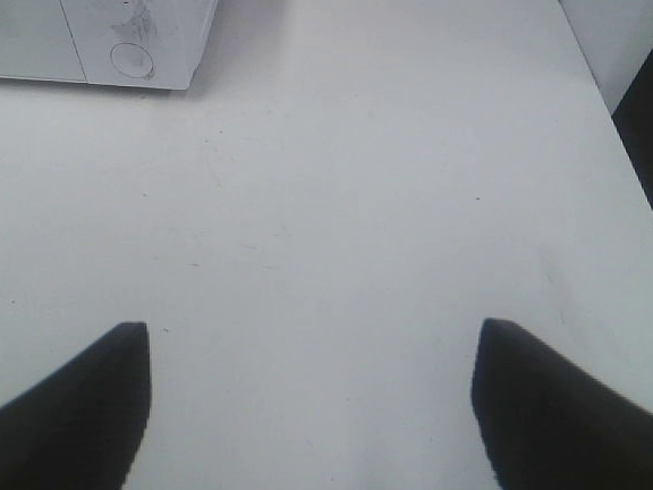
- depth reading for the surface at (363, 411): 36.3 centimeters.
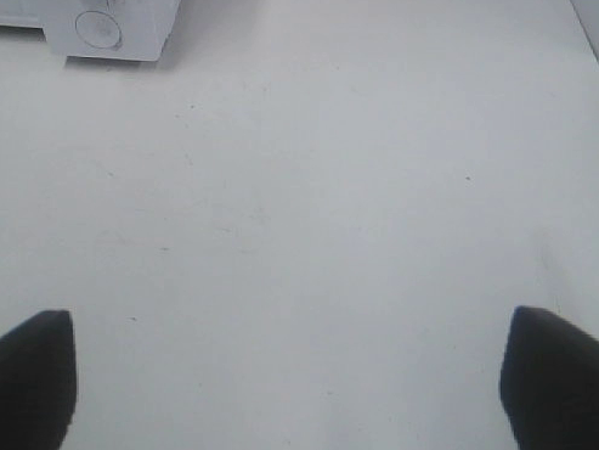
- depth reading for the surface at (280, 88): 53.5 centimeters.
